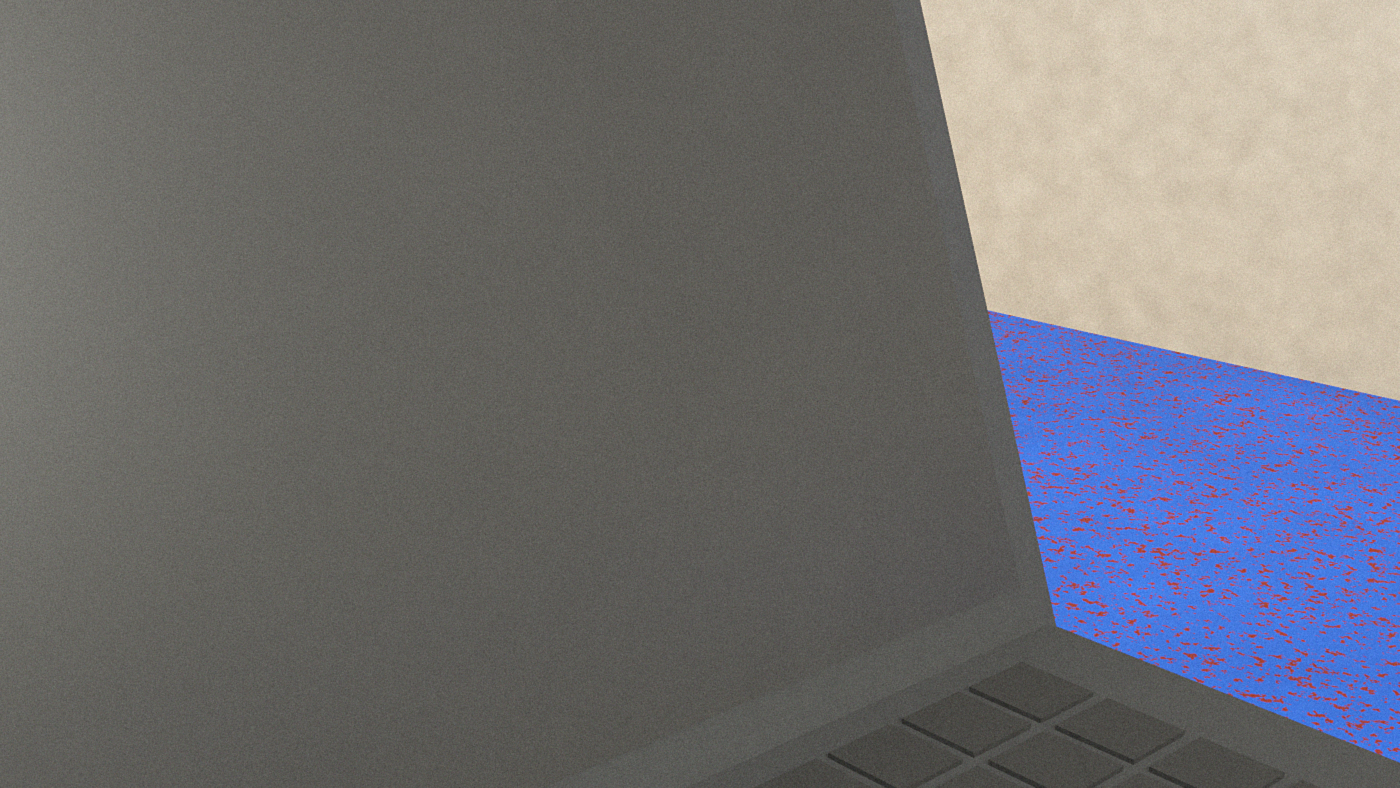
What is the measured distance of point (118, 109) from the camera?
232 mm

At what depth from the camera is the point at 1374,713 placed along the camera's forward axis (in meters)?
0.34

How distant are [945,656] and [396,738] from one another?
11.9 centimetres

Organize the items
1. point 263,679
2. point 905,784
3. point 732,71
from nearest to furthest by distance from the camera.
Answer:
point 263,679
point 905,784
point 732,71

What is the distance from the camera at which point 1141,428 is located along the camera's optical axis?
1.674 feet

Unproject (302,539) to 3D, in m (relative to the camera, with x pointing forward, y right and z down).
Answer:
(0.242, -0.055, 0.020)

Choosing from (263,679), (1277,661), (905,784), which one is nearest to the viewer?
(263,679)

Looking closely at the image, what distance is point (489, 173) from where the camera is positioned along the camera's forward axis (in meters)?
0.27

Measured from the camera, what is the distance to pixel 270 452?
0.24 metres

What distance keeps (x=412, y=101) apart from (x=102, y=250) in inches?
2.18

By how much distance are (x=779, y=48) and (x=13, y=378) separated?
0.15 meters

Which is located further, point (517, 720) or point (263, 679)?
point (517, 720)

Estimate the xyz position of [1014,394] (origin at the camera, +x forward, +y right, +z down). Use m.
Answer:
(0.538, 0.097, 0.000)

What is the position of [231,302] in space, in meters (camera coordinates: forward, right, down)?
(0.240, -0.064, -0.013)

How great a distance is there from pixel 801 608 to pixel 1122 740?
6.0 centimetres

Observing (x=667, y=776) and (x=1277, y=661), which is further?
(x=1277, y=661)

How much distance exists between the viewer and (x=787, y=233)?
0.31 metres

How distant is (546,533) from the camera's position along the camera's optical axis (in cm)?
27.0

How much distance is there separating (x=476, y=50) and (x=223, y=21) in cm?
4.2

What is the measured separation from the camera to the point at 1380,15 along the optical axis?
9.434 ft

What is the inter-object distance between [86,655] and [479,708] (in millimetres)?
60

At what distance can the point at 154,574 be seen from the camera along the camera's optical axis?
8.96 inches

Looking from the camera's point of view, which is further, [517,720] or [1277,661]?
[1277,661]
